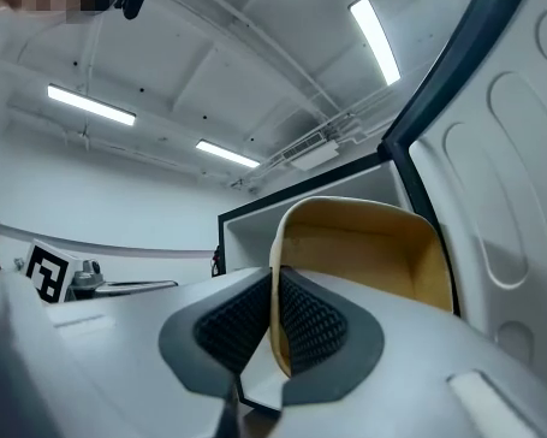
Q1. the depth at point (385,283)?
(A) 0.29 m (B) 0.16 m
A1. (B) 0.16 m

Q2. How much extra depth does point (287,182) have over point (110,167)?
(A) 0.21 m (B) 0.86 m (C) 1.73 m (D) 0.42 m
A2. (C) 1.73 m

Q3. Camera-to-point (192,89) range?
(A) 2.10 m (B) 1.45 m
A3. (A) 2.10 m

Q4. From where this photo was taken, how far away is point (159,271)?
(A) 3.05 m (B) 1.59 m (C) 5.84 m (D) 0.83 m
A4. (A) 3.05 m

Q5. closest to cam between point (334,290) and point (367,78)?
(A) point (367,78) (B) point (334,290)
A5. (B) point (334,290)

